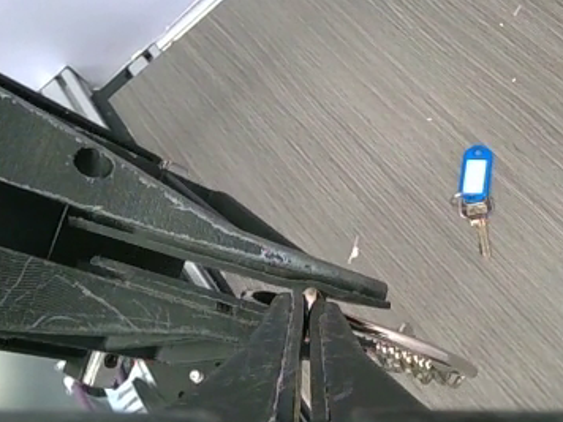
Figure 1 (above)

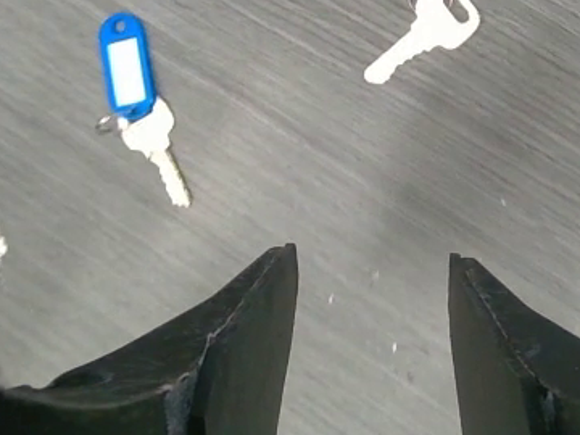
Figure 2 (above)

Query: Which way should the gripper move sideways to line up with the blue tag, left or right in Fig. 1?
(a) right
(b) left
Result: a
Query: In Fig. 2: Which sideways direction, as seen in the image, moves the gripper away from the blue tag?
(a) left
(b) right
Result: b
